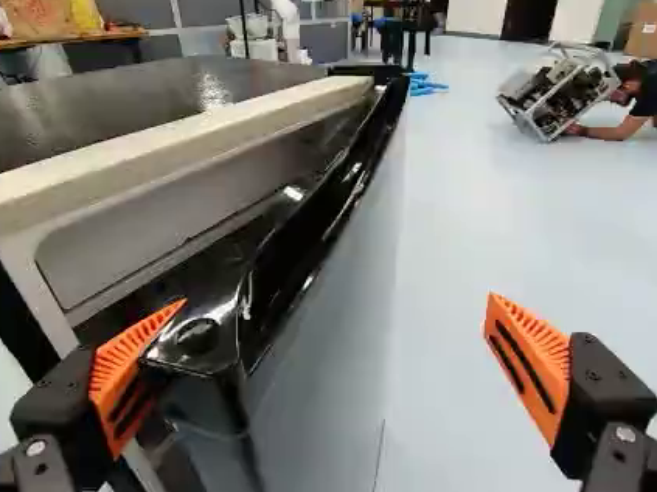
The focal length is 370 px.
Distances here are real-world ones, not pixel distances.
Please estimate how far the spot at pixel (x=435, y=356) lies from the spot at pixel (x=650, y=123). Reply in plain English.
The spot at pixel (x=435, y=356) and the spot at pixel (x=650, y=123) are 301 centimeters apart.

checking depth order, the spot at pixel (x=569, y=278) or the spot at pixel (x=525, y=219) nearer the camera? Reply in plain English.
From the camera's viewpoint, the closer of the spot at pixel (x=569, y=278) and the spot at pixel (x=525, y=219) is the spot at pixel (x=569, y=278).

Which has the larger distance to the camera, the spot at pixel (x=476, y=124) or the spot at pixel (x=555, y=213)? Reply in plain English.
Between the spot at pixel (x=476, y=124) and the spot at pixel (x=555, y=213), the greater distance from the camera belongs to the spot at pixel (x=476, y=124).

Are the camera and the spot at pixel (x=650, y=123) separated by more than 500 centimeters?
Nope

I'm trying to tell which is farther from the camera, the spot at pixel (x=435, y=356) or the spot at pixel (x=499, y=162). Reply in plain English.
Ranking the spot at pixel (x=435, y=356) and the spot at pixel (x=499, y=162) by depth, the farther comes out as the spot at pixel (x=499, y=162).

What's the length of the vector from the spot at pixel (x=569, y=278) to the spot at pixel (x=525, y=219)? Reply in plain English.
A string stretched from the spot at pixel (x=569, y=278) to the spot at pixel (x=525, y=219) would measure 41 centimeters.

